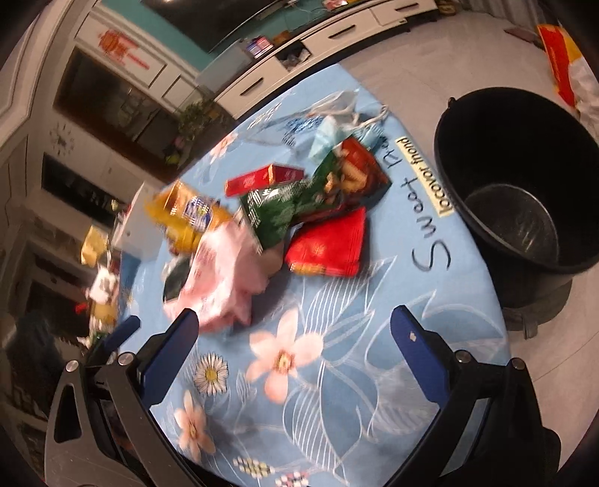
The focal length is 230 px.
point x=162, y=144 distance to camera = 276.4 cm
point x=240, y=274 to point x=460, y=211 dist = 18.4 cm
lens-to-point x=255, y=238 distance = 17.4 cm
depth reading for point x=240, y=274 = 18.6 cm
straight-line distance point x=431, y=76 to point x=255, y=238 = 121.3 cm
